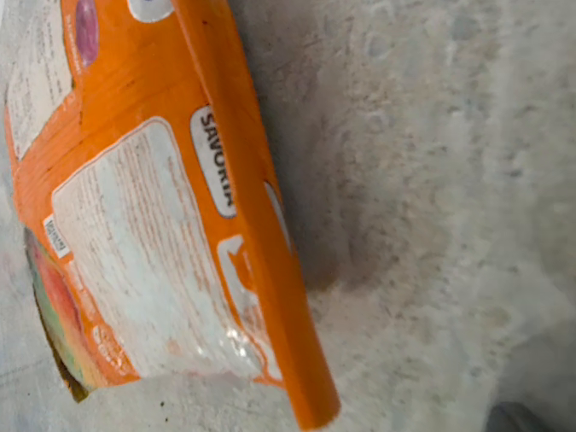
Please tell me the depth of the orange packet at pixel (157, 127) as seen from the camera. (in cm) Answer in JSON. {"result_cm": 12.4}
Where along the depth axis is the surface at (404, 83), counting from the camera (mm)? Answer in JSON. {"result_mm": 108}
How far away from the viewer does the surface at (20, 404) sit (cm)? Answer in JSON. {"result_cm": 41.4}
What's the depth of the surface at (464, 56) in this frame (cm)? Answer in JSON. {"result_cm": 9.8}
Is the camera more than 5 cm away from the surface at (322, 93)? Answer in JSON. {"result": true}
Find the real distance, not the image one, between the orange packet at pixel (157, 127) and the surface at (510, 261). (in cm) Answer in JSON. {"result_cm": 7.3}
